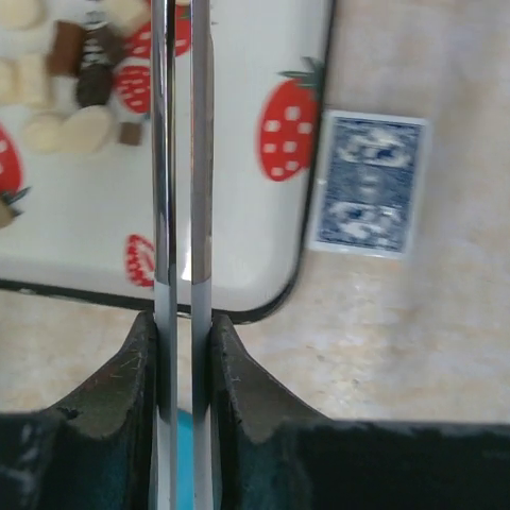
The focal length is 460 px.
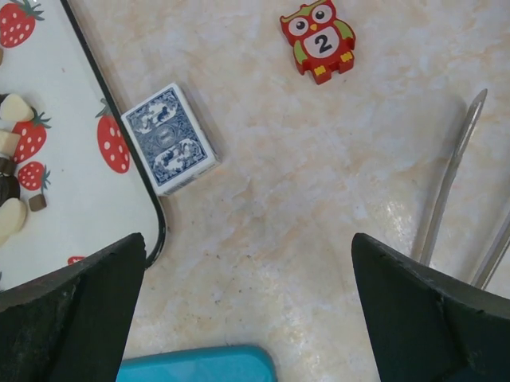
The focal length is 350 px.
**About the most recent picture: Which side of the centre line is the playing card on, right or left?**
Left

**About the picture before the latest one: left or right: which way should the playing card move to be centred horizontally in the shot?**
Left

